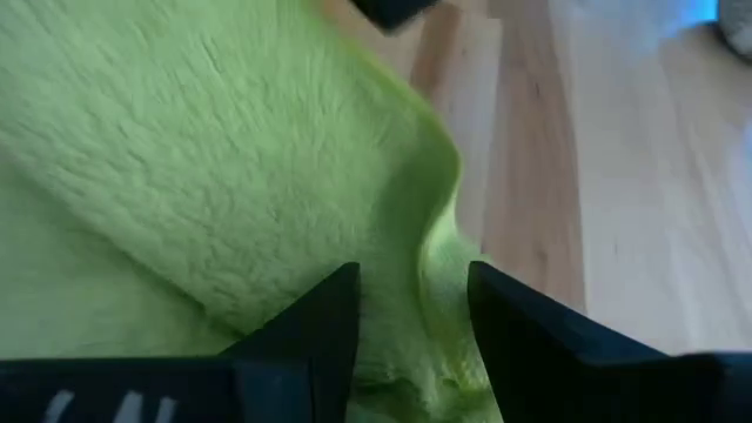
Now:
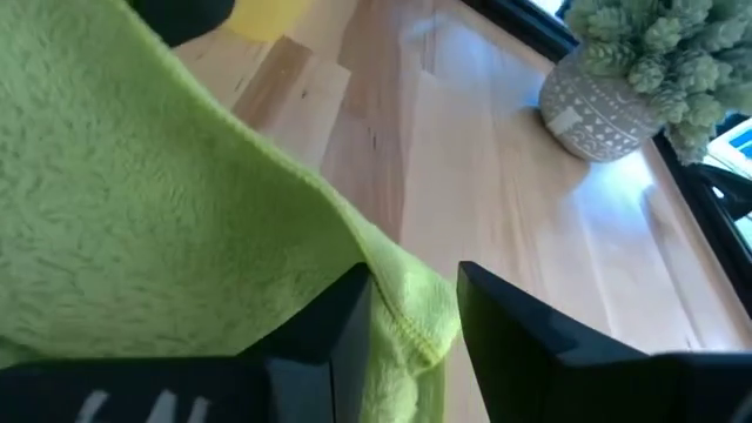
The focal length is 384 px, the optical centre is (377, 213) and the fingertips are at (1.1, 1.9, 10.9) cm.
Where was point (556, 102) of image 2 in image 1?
[745, 9]
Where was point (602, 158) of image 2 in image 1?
out of view
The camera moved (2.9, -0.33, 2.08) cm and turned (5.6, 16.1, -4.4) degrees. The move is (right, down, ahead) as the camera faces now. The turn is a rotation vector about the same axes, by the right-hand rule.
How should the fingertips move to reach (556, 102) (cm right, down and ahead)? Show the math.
Same point in image 1: (745, 9)
Lens distortion: small
Corrected for the turn = (745, 9) rotated by (-5.6, -16.1, 4.4) degrees = (579, 106)
Shift in x = 579 - 556 = 23 px
Pixels from centre = 579 - 377 = 202 px
Depth = (focal length × move right - pixels from centre × move ahead) / shift = (384 × 2.9 - 202 × 2.08) / 23 = (1113.6 - 420.16) / 23 = 693.44 / 23 = 30.1 cm
Right of the camera = (x - centre x) × depth / focal length = (556 - 377) × 30.1 / 384 = 14.0 cm
Down from the camera = (y - centre y) × depth / focal length = (102 - 213) × 30.1 / 384 = -8.7 cm
Offset = (right, down, depth) - fingertips = (14.0, -8.7, 30.1) - (1.1, 1.9, 10.9) = (12.9, -10.6, 19.2) cm
Would closing now pinch that exact spot? no
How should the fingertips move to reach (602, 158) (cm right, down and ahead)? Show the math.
Same point in image 1: out of view, so can't triangulate
Depth by eye ≈ 29.8 cm
Right of the camera = (x - centre x) × depth / focal length = (602 - 377) × 29.8 / 384 = 17.5 cm
Down from the camera = (y - centre y) × depth / focal length = (158 - 213) × 29.8 / 384 = -4.3 cm
Offset = (right, down, depth) - fingertips = (17.5, -4.3, 29.8) - (1.1, 1.9, 10.9) = (16.4, -6.2, 18.9) cm
Would closing now pinch that exact spot? no
